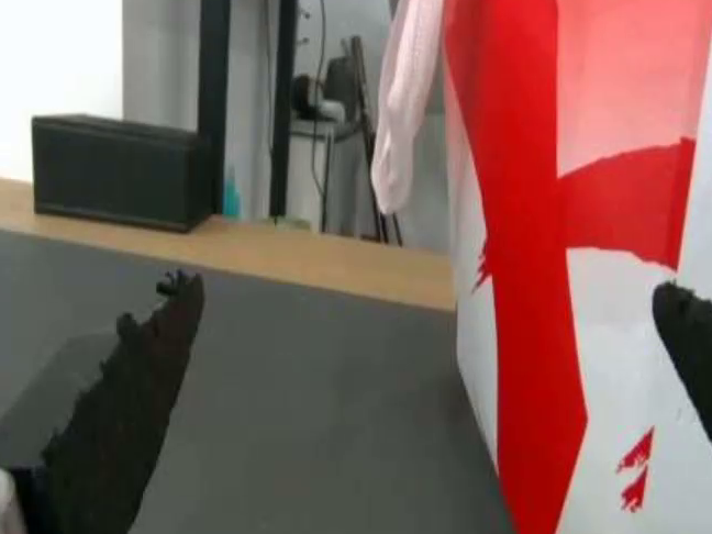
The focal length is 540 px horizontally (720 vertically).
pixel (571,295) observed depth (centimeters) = 20
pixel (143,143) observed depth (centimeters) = 71
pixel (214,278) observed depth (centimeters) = 59
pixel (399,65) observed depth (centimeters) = 26
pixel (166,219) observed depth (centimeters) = 73
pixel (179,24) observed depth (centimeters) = 102
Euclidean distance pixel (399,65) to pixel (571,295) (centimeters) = 12
